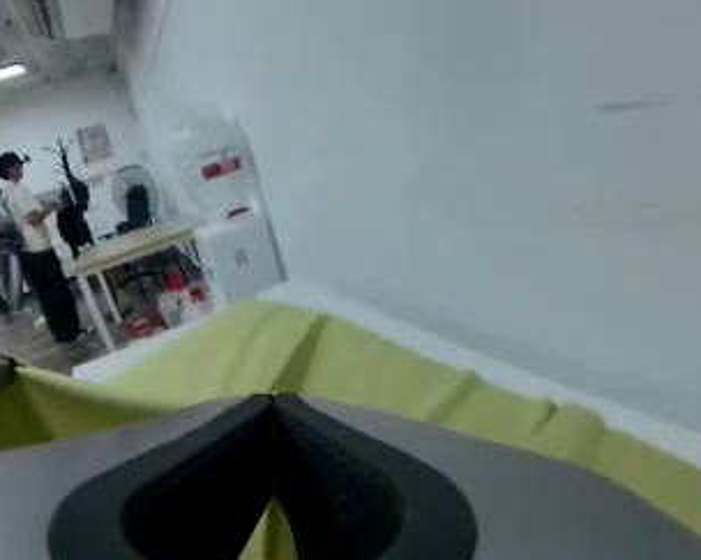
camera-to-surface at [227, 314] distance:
0.78 m
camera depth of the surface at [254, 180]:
1.39 m
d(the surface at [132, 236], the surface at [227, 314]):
2.11 m
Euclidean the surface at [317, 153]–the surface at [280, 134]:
0.22 m
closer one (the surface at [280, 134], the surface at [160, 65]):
the surface at [280, 134]
